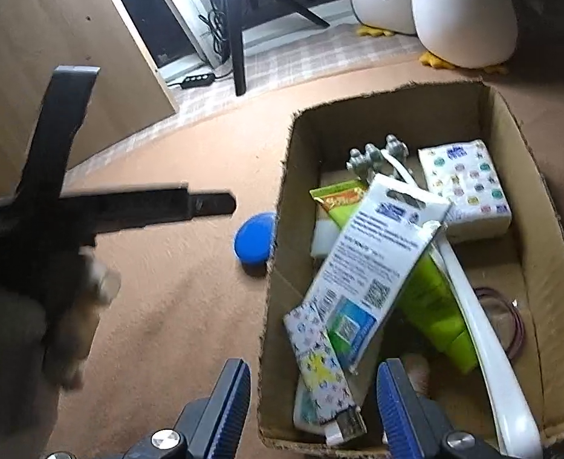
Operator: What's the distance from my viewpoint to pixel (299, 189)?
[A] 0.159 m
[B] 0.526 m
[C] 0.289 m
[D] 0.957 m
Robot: [C] 0.289 m
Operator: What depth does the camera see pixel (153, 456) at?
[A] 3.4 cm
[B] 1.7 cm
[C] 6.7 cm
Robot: [C] 6.7 cm
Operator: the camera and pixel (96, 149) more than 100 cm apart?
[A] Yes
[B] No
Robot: [B] No
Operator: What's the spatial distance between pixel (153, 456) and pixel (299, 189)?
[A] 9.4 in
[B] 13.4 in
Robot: [A] 9.4 in
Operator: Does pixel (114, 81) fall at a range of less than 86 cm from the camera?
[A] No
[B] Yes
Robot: [B] Yes
